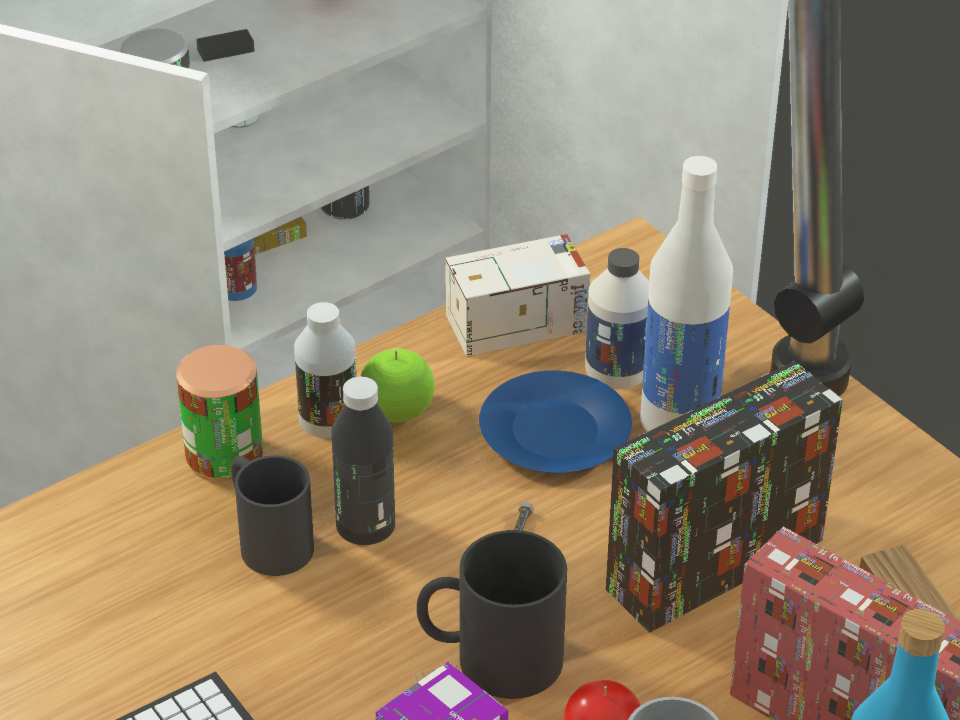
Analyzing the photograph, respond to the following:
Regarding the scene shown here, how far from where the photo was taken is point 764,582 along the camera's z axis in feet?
5.96

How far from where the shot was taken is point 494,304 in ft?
7.32

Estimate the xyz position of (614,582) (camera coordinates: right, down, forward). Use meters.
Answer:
(0.119, 0.197, 1.998)

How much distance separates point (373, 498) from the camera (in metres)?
2.02

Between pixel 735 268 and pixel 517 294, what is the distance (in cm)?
76.5

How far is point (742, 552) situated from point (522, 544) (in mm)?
210

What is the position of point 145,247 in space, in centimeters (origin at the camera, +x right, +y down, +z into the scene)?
(-35.0, -11.8, 236.1)

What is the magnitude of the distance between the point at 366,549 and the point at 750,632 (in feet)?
1.26

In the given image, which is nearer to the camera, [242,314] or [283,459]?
[283,459]

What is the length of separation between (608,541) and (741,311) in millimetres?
430

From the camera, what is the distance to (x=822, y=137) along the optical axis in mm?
2046

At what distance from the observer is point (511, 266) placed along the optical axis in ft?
7.39

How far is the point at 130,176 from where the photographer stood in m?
2.31

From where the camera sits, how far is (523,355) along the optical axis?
226.6 centimetres

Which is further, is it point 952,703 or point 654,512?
point 654,512

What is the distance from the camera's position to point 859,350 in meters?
3.33

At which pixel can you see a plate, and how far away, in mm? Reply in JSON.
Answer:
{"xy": [555, 421], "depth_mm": 2184}

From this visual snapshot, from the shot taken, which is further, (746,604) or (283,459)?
(283,459)
